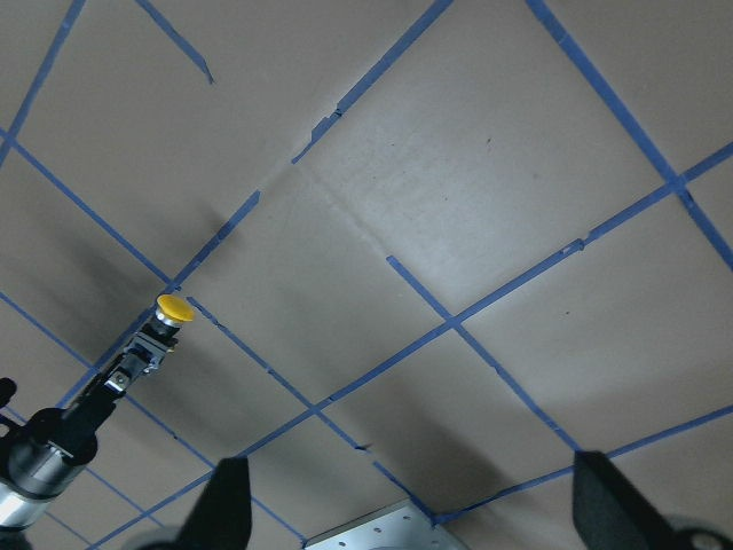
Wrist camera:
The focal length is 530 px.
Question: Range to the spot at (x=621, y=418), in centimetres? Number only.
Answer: 58.7

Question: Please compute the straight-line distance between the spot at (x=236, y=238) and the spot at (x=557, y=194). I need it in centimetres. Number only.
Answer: 33.5

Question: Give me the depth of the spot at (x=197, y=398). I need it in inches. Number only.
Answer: 29.5

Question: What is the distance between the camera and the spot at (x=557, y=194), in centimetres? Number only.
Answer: 47.7

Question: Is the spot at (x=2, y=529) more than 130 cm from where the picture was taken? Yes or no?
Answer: no

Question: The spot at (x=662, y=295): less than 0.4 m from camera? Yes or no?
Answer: no

